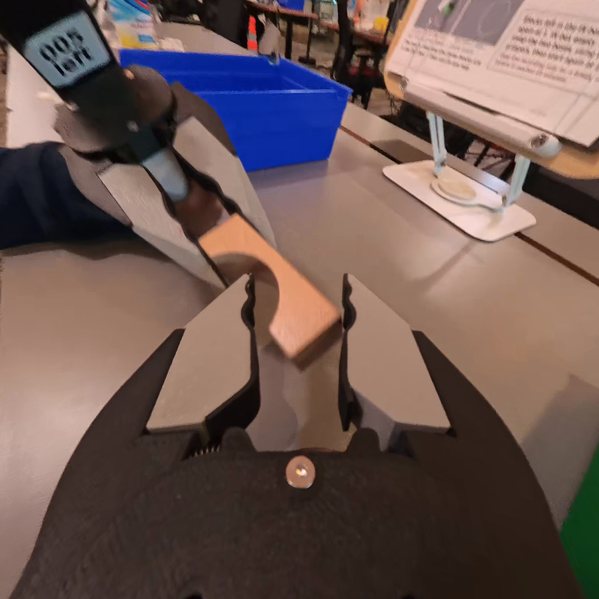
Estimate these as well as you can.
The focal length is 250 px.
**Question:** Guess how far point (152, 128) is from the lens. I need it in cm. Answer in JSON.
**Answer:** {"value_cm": 15.8}

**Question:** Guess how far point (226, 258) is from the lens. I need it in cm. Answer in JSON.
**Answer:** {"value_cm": 14.1}

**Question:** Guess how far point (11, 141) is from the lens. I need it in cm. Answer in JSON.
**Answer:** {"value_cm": 36.3}

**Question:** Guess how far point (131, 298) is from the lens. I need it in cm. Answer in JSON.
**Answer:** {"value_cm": 22.2}

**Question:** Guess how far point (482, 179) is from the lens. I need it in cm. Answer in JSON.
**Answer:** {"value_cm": 49.8}

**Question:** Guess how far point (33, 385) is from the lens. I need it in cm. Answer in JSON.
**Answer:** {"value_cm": 16.9}

